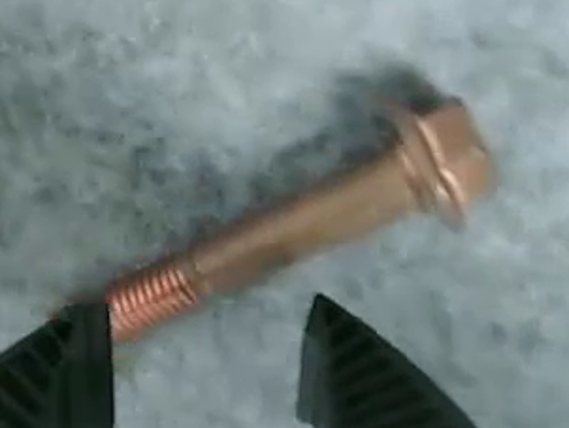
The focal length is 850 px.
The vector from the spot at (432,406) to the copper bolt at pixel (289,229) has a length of 0.03 m.
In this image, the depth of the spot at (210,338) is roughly 0.15 m.
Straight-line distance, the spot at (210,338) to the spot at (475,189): 0.05 m.
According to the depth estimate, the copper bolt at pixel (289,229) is 0.13 m from the camera.
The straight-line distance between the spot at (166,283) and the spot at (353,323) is 0.03 m.
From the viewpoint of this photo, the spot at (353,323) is 0.13 m away.
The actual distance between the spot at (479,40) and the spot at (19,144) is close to 0.07 m.
